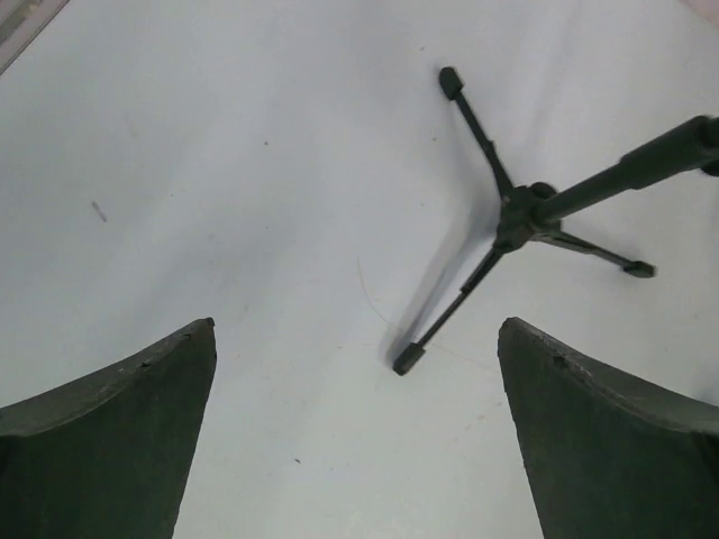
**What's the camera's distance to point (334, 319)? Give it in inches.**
The depth is 11.6 inches.

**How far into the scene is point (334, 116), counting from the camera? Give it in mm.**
Estimated at 321 millimetres.

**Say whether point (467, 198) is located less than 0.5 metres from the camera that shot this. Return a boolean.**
True

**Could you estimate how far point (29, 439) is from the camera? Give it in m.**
I'd estimate 0.066 metres.

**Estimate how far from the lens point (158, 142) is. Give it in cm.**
It's about 28.7 centimetres away.

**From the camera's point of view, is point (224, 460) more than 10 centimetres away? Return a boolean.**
True

